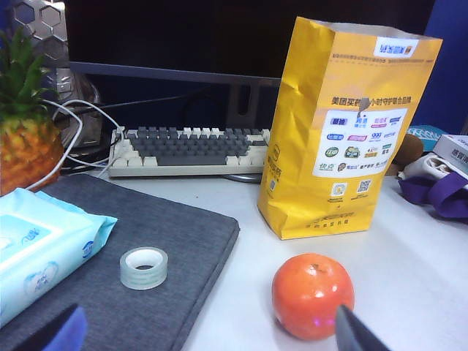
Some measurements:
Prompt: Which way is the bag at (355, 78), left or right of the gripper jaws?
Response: right

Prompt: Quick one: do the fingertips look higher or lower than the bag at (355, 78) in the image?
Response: lower

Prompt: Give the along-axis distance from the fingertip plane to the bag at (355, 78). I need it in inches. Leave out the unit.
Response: 11.6

